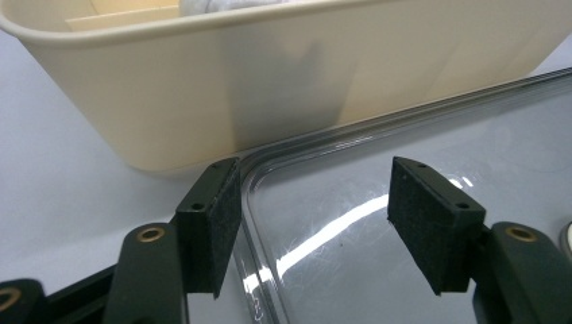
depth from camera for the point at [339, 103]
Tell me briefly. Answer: Somewhere near 0.147 m.
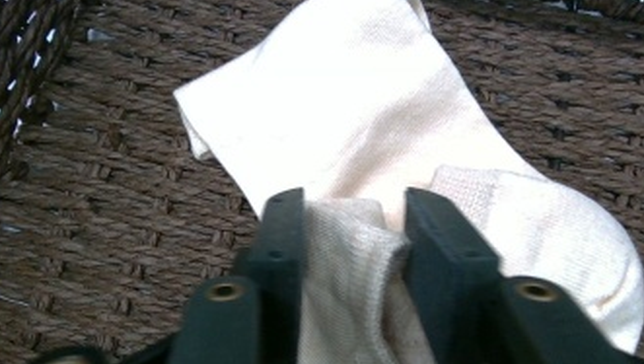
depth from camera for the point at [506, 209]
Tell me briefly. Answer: Somewhere near 0.114 m.
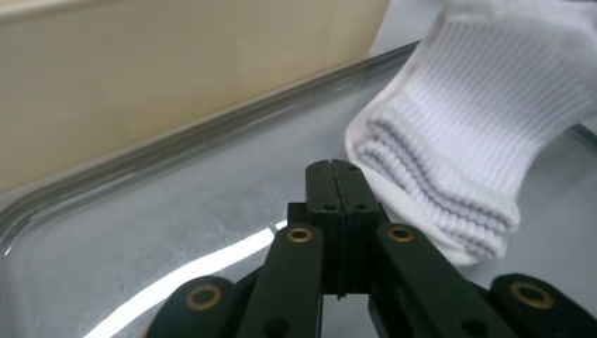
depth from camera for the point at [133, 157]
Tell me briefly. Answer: Somewhere near 0.150 m.
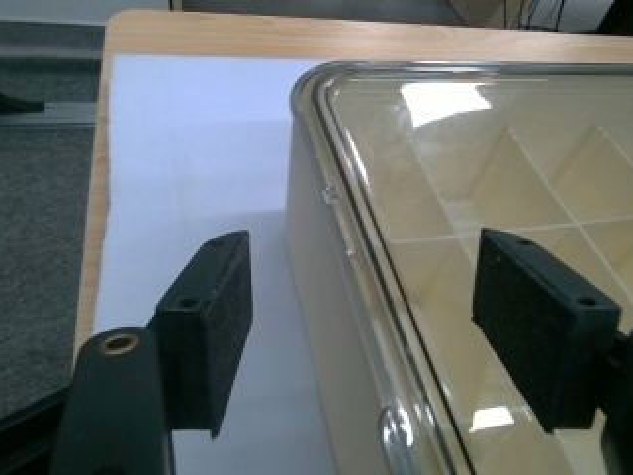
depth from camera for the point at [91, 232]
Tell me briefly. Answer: Somewhere near 0.213 m.
